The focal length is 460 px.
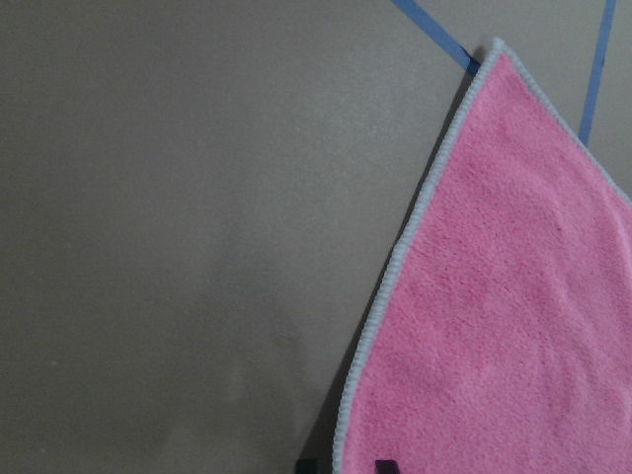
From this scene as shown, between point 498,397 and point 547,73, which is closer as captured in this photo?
point 498,397

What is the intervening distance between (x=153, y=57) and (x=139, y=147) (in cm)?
3.2

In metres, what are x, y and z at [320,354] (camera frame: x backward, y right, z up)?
(-0.175, 0.002, -0.044)

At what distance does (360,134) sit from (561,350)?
0.153 meters

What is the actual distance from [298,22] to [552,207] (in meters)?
0.162

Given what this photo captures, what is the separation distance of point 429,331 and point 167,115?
0.134 meters

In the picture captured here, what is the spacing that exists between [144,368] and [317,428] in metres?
0.067

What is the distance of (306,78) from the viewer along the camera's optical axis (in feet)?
0.605

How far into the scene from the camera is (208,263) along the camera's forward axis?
15.8 centimetres

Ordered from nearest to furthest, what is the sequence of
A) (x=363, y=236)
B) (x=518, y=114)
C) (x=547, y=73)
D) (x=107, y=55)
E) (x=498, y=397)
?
(x=107, y=55)
(x=363, y=236)
(x=498, y=397)
(x=518, y=114)
(x=547, y=73)

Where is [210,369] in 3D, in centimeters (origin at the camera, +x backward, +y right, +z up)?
(-15.5, -3.5, -4.4)

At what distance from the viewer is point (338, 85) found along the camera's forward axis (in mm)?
192

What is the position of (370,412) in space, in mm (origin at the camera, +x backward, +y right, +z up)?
(-178, 21, -67)

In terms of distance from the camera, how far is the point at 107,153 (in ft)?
0.477

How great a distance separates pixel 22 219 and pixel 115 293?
34mm

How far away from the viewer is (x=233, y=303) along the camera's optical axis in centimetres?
16.1

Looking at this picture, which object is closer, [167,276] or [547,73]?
[167,276]

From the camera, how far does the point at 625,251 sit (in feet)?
0.899

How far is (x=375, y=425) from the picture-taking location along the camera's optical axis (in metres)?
0.179

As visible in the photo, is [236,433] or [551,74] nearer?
[236,433]

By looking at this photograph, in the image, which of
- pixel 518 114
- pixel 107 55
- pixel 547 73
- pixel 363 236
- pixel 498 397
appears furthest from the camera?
pixel 547 73

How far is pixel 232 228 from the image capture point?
16.3cm

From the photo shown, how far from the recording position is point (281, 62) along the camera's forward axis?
0.589 ft
